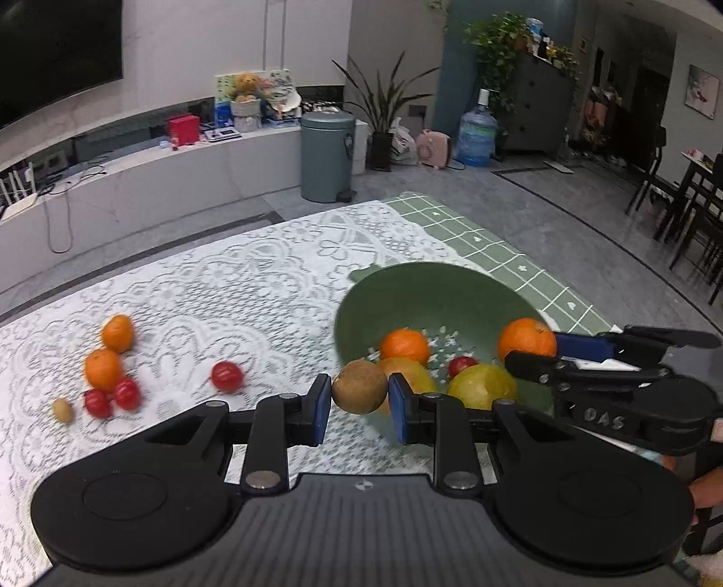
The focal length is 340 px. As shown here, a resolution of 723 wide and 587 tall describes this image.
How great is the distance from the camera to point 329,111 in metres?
1.521

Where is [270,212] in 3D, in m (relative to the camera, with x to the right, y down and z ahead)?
(-0.411, -0.394, 1.442)

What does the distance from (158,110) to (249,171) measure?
59.1 centimetres

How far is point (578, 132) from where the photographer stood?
3.578m

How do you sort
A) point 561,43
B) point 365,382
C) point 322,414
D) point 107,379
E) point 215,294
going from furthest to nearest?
point 561,43 > point 215,294 > point 107,379 > point 365,382 > point 322,414

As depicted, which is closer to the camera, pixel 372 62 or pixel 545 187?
pixel 372 62

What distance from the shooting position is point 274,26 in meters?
1.241

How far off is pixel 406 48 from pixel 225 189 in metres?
1.462

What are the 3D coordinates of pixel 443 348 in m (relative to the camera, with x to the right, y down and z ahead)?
(0.090, 0.053, 0.362)

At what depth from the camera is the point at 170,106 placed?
4.082 feet

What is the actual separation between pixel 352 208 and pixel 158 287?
0.360 meters

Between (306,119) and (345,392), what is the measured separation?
1.455 metres

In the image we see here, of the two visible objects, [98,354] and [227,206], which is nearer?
[98,354]

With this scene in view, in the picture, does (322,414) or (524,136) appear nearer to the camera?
(322,414)

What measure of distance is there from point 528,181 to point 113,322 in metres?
2.561

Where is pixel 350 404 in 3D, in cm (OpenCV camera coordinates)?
(-0.5, 4.5, 14.0)

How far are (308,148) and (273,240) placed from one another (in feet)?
3.520

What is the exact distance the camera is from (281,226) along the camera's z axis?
0.535 m

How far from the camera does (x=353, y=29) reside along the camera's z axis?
1460 millimetres

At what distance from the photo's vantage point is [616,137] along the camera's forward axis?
381.4 cm

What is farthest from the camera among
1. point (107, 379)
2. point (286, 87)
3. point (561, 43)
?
point (561, 43)

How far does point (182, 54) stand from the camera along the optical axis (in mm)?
1087

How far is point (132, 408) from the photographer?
10.15 inches
